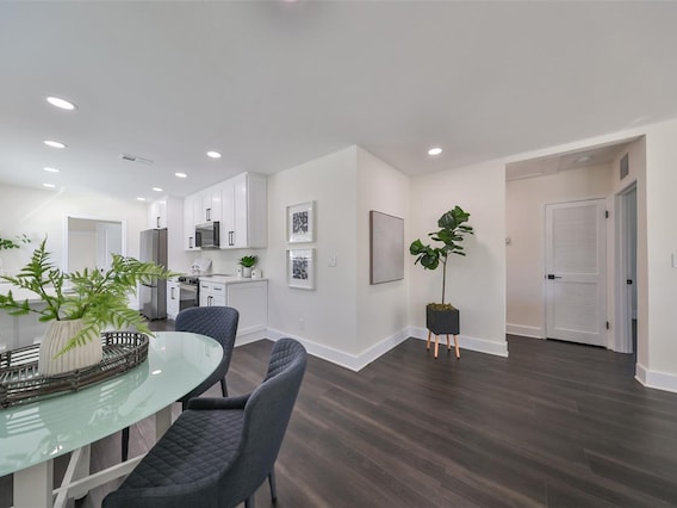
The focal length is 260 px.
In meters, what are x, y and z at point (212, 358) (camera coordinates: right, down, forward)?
(-0.65, 0.54, 1.31)

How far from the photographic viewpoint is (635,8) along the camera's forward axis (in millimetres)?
1295

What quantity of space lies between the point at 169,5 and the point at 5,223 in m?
5.87

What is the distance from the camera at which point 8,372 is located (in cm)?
102

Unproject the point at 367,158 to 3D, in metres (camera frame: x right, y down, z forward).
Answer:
(0.35, -1.13, 3.00)

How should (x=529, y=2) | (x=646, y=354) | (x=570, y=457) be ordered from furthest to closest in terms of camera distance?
1. (x=646, y=354)
2. (x=570, y=457)
3. (x=529, y=2)

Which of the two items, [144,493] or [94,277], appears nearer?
[144,493]

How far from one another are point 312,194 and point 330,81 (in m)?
1.58

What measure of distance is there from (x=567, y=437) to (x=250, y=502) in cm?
210

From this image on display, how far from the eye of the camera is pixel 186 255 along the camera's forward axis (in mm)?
5409

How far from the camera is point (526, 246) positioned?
12.6 ft

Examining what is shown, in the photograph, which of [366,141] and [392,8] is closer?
[392,8]

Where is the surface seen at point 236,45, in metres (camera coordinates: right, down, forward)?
(-0.60, -1.23, 1.50)

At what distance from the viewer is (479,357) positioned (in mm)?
3103

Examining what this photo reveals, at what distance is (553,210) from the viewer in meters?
3.64

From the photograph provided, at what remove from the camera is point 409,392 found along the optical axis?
2.32 m

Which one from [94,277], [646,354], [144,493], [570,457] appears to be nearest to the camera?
[144,493]

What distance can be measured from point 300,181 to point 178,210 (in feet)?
10.7

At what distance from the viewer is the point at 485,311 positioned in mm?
3293

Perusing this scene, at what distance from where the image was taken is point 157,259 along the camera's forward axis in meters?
4.99

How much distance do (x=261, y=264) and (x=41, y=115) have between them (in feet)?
8.66

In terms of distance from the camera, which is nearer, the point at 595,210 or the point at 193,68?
the point at 193,68

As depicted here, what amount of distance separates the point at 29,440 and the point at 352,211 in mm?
2586
